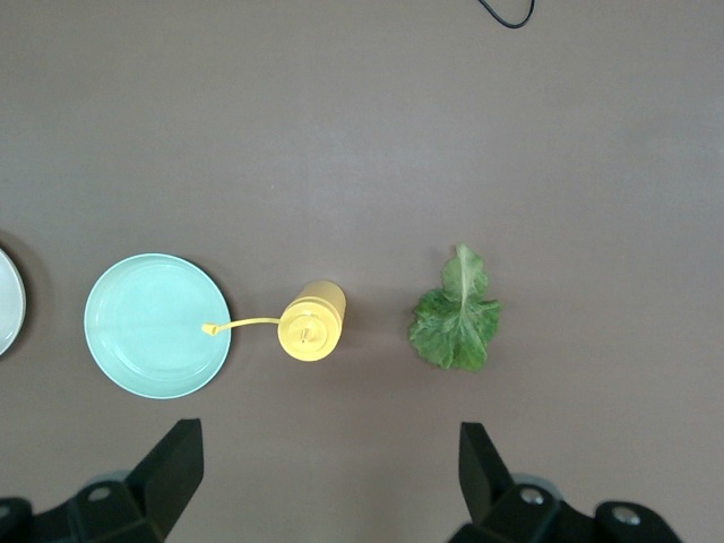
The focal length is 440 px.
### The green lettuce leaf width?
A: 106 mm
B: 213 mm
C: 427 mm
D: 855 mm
A

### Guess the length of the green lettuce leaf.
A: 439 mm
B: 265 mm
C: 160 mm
C

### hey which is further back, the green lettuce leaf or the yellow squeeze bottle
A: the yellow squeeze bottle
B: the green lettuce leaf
B

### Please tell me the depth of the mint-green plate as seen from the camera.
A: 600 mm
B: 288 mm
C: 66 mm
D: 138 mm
A

